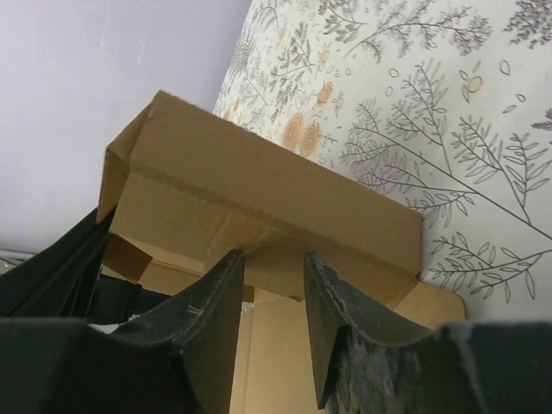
the spot at pixel column 189, row 72 → the spot at pixel column 447, row 112 length (centimeters) = 60.7
point-to-point distance the spot at pixel column 111, row 114–the spot at pixel column 398, row 243 (centimeters) = 68.5
the spot at pixel column 461, row 188 distance from lens (centimeters) = 16.3
the spot at pixel column 444, row 191 z-depth (centimeters) = 17.1
